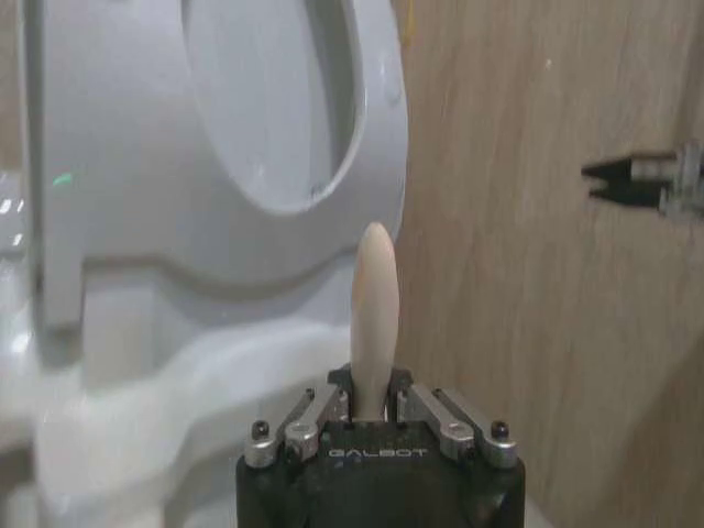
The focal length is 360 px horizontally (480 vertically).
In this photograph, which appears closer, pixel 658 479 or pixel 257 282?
pixel 257 282

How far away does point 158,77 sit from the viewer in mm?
261

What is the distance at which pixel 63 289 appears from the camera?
26.8cm

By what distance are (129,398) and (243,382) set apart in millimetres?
100

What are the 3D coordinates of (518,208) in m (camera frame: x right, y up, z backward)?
(0.310, 0.085, -0.685)

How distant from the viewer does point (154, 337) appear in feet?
1.059

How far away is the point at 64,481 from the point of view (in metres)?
0.254

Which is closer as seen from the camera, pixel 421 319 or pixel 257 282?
pixel 257 282

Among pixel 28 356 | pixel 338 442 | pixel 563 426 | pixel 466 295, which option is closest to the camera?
pixel 338 442

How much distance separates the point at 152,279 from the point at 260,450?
24.9 centimetres

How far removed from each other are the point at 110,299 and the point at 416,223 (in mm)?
644

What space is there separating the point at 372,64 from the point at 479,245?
1.381 feet

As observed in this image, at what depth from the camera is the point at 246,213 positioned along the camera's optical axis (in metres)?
0.336

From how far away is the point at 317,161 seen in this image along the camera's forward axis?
0.445 m

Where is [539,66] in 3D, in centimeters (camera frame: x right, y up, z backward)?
(33.4, 27.6, -65.1)

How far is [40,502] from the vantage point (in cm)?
24.9

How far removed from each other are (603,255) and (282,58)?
0.565 meters

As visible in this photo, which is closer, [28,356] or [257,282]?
[28,356]

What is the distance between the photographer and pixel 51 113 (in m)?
0.227

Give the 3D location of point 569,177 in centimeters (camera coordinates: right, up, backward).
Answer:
(37.6, 12.0, -63.1)

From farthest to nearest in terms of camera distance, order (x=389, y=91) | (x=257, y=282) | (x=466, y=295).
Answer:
(x=466, y=295) > (x=389, y=91) > (x=257, y=282)

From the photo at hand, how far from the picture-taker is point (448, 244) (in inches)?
30.74

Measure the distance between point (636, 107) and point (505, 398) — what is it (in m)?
0.445
